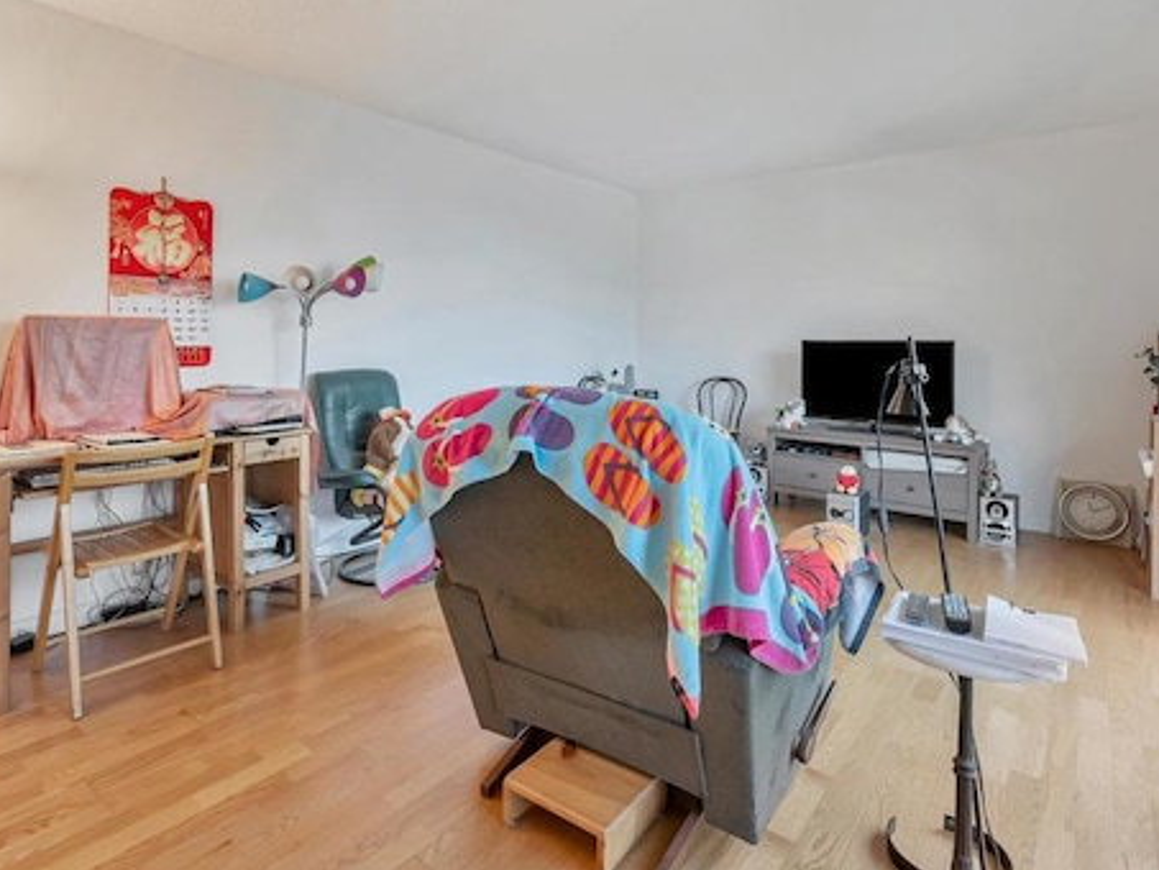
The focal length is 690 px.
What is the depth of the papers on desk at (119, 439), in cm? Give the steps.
Endpoints: (77, 448), (160, 436)
Actual size ≈ 31.0 cm
Size in the image = √((160 - 77)² + (448 - 436)²) = 84 px
Depth = focal length · actual size / size in the image = 690 · 31.0 / 84 = 254.6 cm
